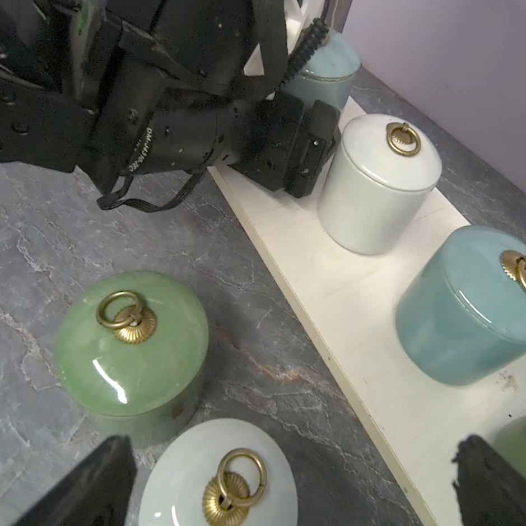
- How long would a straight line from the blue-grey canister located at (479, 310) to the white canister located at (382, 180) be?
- Approx. 9.6 cm
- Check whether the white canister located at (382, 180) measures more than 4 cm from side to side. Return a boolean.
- True
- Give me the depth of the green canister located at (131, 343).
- Approx. 19.6 cm
